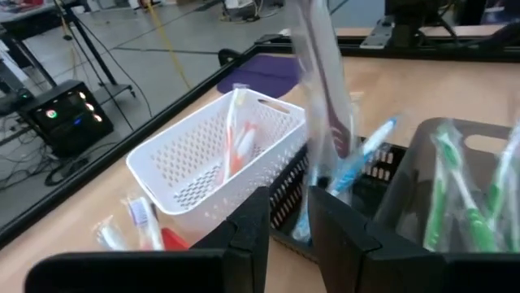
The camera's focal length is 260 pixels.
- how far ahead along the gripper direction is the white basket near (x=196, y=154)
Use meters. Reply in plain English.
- The along-axis distance from the fingertips to the white basket near (x=196, y=154) works out to 0.266 m.
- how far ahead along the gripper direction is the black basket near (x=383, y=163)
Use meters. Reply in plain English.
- The along-axis distance from the fingertips to the black basket near (x=383, y=163) works out to 0.181 m.
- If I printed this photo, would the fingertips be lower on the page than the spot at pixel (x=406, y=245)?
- No.
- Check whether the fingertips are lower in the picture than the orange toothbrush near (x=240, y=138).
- Yes.
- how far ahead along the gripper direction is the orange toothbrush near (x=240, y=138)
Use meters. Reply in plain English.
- The along-axis distance from the fingertips to the orange toothbrush near (x=240, y=138) works out to 0.268 m.
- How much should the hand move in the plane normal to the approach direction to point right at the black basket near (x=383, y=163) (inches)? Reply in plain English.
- In the gripper's own frame, pointing the fingers straight at the black basket near (x=383, y=163) calls for a shift of 5.0 in right and 2.4 in down.
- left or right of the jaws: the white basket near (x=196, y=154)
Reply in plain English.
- To center on the white basket near (x=196, y=154), the arm must translate left.
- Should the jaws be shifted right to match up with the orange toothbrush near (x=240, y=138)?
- no
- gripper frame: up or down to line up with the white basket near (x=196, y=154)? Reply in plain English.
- In the tool frame, pointing straight at the white basket near (x=196, y=154) requires the gripper to move down.
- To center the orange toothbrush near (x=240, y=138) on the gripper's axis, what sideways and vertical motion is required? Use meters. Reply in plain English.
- The alignment correction needed for the orange toothbrush near (x=240, y=138) in gripper coordinates is 0.043 m left and 0.061 m down.
